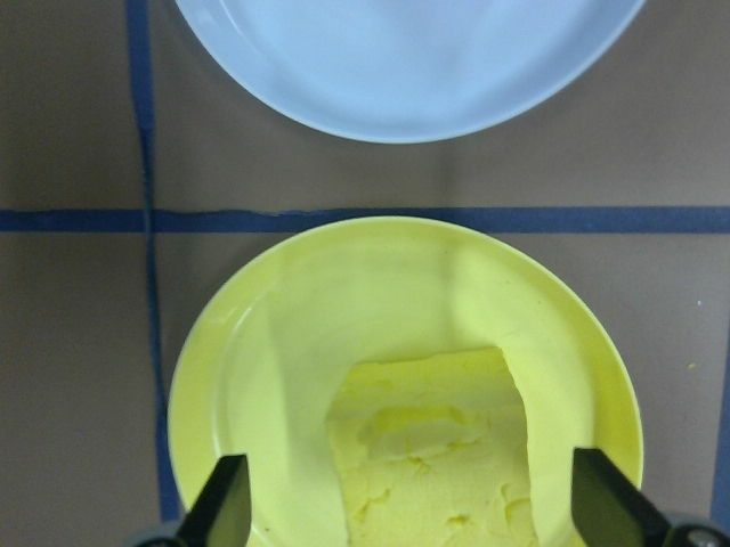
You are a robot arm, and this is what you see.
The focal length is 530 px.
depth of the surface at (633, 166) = 8.2 inches
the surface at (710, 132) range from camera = 8.0 inches
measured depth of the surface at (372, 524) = 7.4 inches
